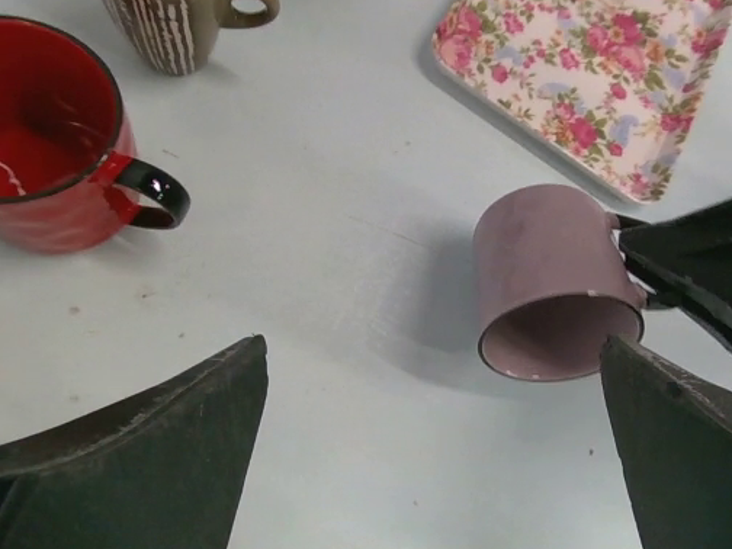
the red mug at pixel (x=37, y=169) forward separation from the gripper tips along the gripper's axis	164 mm
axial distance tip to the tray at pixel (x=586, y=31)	385 mm
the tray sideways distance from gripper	right: 126 mm
